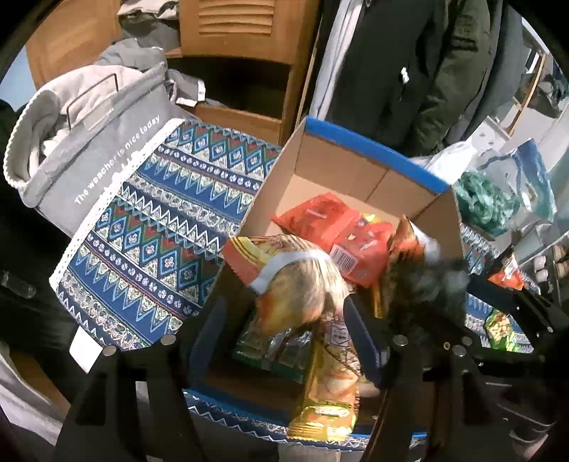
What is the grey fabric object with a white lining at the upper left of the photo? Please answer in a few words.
A fabric storage basket

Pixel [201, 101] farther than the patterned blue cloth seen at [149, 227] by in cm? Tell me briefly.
Just about 36.5 cm.

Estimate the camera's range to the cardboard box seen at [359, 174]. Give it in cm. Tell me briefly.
Maybe 28.8 cm.

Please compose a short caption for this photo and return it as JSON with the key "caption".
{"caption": "A gripper reaching over an open cardboard box of packaged snacks on a patterned blue textile"}

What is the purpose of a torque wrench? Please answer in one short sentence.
A torque wrench tightens a fastener to a specified torque.

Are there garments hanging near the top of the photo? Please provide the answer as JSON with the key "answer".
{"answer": "yes"}

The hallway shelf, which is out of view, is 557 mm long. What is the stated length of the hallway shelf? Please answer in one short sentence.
The hallway shelf is stated to be 557 mm long.

